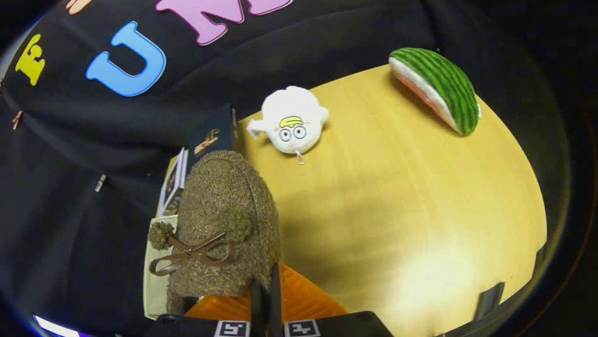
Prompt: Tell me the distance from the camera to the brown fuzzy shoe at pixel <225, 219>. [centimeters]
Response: 12.0

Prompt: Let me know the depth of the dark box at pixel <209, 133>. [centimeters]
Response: 55.1

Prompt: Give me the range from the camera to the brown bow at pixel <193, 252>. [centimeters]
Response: 10.5

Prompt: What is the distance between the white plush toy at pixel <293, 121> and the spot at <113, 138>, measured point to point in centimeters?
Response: 90.5

